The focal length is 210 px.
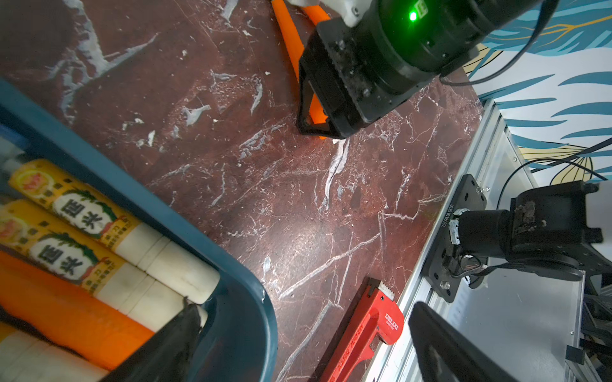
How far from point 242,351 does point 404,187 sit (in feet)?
0.874

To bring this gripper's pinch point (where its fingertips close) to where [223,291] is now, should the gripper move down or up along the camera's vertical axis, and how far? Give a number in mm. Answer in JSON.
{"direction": "down", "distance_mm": 24}

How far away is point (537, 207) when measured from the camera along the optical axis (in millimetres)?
246

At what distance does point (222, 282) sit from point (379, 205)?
20.2cm

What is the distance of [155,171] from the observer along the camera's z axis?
0.551 ft

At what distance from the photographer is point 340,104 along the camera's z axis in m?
0.149

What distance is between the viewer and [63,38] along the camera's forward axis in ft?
0.495

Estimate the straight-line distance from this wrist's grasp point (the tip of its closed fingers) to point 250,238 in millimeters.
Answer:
114

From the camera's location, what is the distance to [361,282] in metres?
0.251

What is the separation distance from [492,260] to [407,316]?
172 millimetres

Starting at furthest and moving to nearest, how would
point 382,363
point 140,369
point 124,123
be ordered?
point 382,363 > point 124,123 > point 140,369

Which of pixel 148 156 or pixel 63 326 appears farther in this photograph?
pixel 148 156

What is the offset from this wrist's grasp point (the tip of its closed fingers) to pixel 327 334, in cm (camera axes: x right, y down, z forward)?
(2.4, 9.1, 12.8)

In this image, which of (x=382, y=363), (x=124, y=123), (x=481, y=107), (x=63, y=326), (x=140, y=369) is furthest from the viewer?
(x=481, y=107)

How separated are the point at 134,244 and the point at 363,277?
224 millimetres

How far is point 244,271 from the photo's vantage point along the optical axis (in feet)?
0.397

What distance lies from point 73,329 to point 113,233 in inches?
2.11

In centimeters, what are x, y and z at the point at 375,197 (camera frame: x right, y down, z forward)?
(9.2, 0.8, 27.6)

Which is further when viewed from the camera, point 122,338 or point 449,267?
point 449,267

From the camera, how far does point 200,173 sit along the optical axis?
183 mm

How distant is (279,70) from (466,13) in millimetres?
171

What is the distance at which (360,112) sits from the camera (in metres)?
0.138

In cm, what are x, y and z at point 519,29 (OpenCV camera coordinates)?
(37.8, -26.5, 37.5)

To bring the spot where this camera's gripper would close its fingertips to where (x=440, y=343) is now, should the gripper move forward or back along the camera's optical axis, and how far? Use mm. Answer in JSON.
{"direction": "back", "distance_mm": 21}

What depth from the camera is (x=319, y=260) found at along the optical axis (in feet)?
0.749

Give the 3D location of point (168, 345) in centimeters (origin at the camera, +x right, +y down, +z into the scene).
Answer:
(-4.6, 4.9, 7.3)
